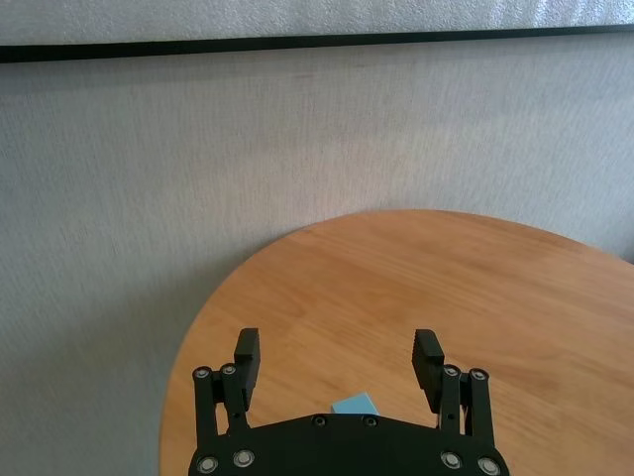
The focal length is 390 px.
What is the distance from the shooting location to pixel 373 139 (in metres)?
0.546

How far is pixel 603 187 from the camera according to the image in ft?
3.271

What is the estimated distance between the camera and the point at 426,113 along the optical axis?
0.568m

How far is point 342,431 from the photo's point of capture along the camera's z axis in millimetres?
106

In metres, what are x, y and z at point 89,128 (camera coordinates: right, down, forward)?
(-0.213, -0.109, 0.369)

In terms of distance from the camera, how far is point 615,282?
47.5cm

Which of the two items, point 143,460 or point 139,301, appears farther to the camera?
point 143,460

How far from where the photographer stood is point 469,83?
57.9 cm

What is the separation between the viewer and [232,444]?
102 mm

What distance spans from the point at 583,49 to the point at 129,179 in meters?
0.761

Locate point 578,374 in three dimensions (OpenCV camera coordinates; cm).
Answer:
(24.9, 12.4, 36.1)

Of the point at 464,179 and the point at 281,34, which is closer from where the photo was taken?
the point at 281,34

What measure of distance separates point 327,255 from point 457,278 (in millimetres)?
163

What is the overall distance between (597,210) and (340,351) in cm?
102.6

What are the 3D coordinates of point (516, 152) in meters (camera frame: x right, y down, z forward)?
(0.385, -0.169, 0.727)

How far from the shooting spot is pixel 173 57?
37.1cm

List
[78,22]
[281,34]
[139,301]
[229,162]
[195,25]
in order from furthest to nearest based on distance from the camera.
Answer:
[139,301] → [229,162] → [281,34] → [195,25] → [78,22]

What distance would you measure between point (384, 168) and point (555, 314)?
29.6 centimetres

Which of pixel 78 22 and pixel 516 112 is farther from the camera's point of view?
pixel 516 112

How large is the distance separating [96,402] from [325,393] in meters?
0.385

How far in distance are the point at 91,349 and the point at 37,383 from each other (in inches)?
2.87

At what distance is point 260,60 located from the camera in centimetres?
41.4

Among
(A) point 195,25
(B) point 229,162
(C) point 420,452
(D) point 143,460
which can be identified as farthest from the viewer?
(D) point 143,460
